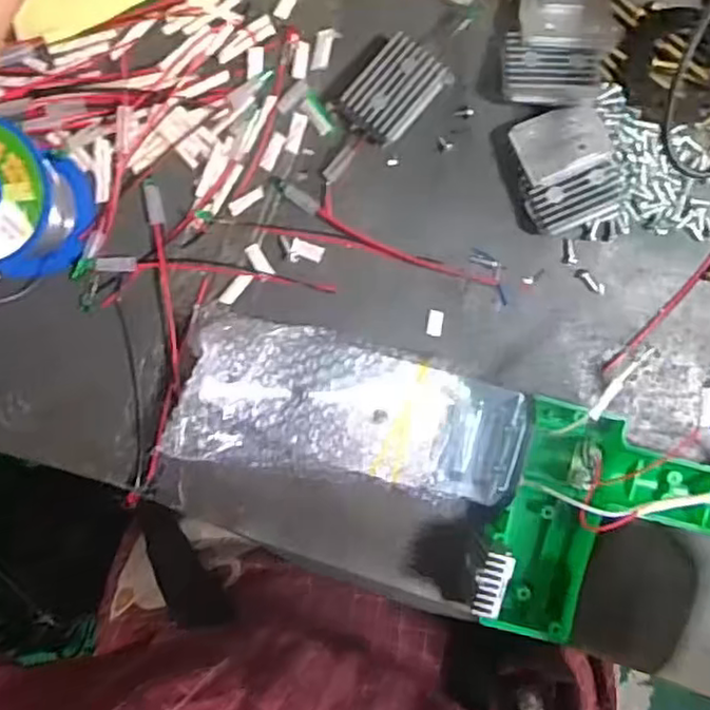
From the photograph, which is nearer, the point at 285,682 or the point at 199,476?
the point at 285,682

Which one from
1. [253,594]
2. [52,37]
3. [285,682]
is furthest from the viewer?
[253,594]

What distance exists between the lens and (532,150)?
0.344 m

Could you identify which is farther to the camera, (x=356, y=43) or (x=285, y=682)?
(x=356, y=43)

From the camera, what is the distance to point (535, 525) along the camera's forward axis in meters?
0.371

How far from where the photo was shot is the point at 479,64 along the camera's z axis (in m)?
0.356

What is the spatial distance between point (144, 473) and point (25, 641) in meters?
0.198

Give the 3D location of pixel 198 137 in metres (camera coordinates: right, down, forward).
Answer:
(-0.078, -0.108, 0.350)

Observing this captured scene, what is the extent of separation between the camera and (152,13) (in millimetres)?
347

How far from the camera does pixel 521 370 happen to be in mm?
369

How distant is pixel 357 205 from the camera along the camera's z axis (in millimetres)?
357

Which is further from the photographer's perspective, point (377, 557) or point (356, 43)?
point (377, 557)

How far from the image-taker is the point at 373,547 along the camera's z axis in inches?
15.29

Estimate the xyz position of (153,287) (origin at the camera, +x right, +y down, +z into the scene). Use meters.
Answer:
(-0.103, -0.034, 0.359)

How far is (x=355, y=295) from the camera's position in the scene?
0.362 metres

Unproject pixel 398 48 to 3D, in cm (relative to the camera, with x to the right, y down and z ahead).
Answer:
(2.1, -14.8, 33.9)

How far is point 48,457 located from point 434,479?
0.199 metres

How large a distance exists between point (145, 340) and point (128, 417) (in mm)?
41

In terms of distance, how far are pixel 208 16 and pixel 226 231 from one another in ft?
0.343

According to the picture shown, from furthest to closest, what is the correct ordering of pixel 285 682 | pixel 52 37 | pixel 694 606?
pixel 694 606 → pixel 52 37 → pixel 285 682

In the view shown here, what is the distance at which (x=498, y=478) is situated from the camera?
1.105 ft

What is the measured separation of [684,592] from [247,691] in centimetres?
25.2

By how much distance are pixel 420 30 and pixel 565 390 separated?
0.653 feet
